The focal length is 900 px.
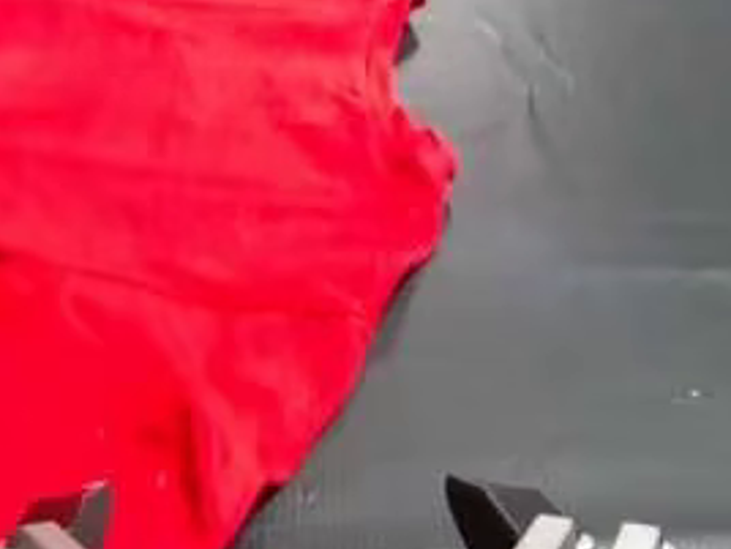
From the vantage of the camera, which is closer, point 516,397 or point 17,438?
point 17,438

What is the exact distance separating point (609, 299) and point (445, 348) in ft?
0.229

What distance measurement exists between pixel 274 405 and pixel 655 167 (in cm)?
23.4

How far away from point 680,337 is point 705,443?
0.162 ft

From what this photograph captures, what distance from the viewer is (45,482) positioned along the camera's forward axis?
0.822ft

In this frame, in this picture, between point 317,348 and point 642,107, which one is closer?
point 317,348

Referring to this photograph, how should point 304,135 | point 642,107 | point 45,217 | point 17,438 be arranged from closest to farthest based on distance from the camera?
point 17,438 → point 45,217 → point 304,135 → point 642,107

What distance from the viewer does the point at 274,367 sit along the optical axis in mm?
275

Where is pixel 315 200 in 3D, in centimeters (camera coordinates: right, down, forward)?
(-2.0, -2.8, 34.6)

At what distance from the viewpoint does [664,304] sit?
34.0cm

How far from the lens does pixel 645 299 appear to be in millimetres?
341

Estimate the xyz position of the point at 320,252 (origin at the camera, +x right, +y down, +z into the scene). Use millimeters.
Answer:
(-17, -8, 322)

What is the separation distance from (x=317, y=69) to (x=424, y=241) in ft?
0.438

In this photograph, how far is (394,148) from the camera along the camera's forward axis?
380 millimetres

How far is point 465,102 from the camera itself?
0.449 metres

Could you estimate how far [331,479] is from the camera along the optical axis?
0.258m

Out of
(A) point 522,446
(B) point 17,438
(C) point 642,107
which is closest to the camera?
(B) point 17,438

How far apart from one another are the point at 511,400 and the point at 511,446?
0.019m

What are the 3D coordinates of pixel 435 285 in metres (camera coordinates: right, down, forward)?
(0.024, 0.004, 0.333)

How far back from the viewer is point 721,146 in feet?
1.441

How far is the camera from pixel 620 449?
0.925 feet

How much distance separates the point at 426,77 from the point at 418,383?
220 mm

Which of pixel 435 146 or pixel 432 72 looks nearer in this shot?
pixel 435 146
